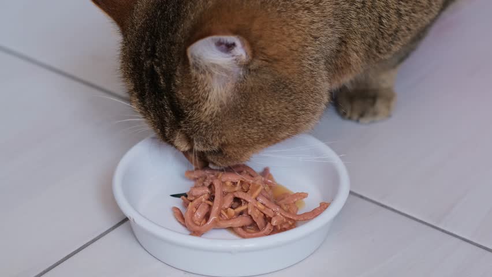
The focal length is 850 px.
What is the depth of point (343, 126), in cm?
66.0
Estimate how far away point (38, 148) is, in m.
0.62
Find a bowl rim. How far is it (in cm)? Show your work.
Location: (232, 243)
Opposite edges: (125, 213), (341, 208)
Apparent size = sqrt((341 - 125)^2 + (213 - 208)^2) = 216 px
True size: about 12.5 cm
Distance from the camera = focal length * true size / apparent size = 850 * 12.5 / 216 = 49.2 cm
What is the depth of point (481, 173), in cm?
60.0
